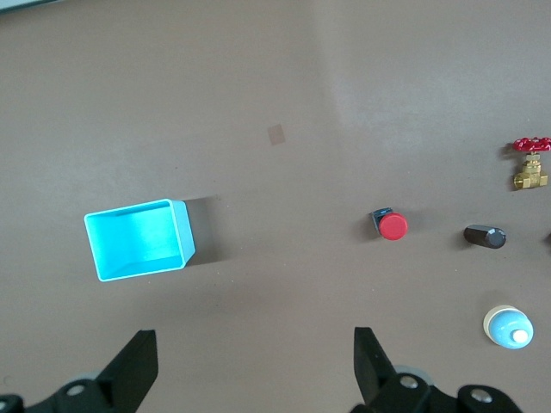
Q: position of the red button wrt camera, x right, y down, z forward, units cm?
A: (15.8, 2.2, 46.0)
